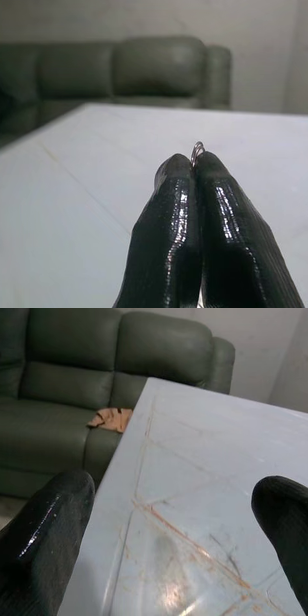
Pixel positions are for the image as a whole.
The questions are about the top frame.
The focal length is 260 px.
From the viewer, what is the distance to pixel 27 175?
16.02 inches

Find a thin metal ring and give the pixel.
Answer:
(197, 151)

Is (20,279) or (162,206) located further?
(20,279)

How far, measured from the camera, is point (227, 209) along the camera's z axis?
2.48 inches

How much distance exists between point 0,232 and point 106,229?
0.372ft

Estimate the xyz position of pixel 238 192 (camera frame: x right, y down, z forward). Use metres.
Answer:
(0.022, 0.010, 0.068)

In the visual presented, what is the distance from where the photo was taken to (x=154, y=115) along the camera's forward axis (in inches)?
33.04

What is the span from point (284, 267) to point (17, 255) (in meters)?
0.266

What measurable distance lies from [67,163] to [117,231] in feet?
0.657

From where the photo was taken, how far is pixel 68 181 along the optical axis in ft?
1.273

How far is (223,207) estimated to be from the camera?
0.064 m

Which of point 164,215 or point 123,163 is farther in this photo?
point 123,163

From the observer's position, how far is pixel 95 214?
315mm

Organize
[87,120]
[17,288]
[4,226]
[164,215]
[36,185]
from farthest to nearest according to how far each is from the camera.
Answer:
1. [87,120]
2. [36,185]
3. [4,226]
4. [17,288]
5. [164,215]

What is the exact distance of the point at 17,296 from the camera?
21.9cm

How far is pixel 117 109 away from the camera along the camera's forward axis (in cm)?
87.8

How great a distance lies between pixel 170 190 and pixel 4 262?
250 mm

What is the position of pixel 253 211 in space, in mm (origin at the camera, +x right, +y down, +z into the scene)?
(25, 14, 65)
